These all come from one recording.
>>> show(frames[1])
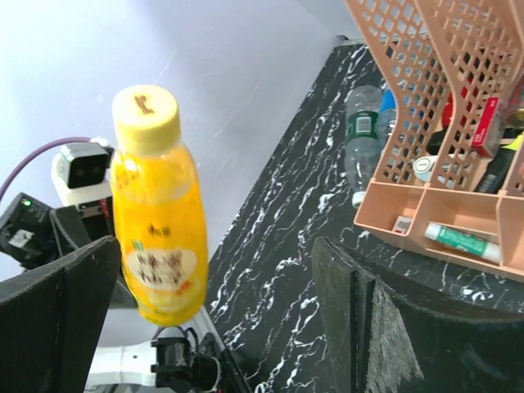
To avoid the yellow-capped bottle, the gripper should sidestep right.
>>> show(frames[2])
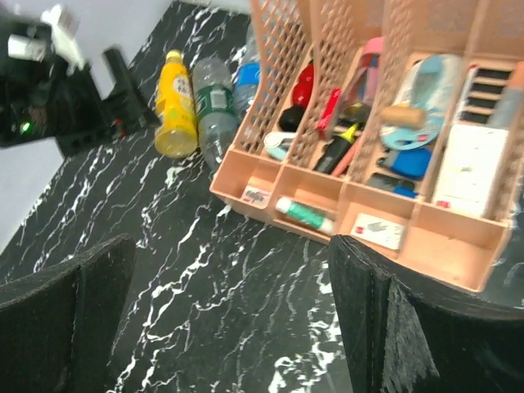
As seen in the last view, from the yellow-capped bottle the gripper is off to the right.
